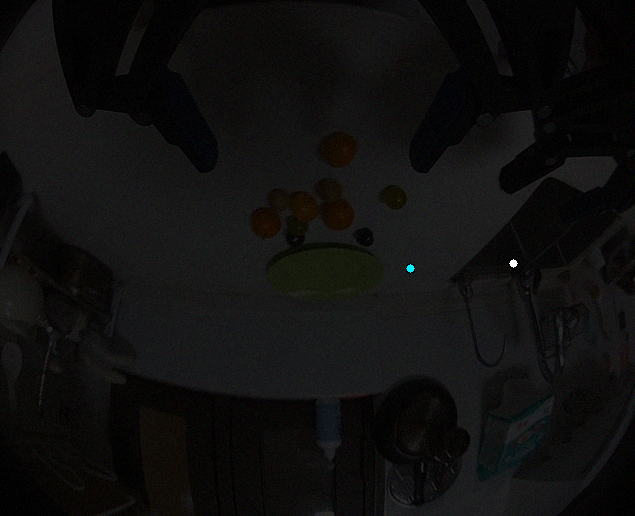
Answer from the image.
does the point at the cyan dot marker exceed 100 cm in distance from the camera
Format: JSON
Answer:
{"estimate": false}
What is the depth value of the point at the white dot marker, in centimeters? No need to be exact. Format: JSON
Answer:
{"estimate_cm": 52}
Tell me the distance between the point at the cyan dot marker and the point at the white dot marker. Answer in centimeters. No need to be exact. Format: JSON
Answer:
{"estimate_cm": 37}
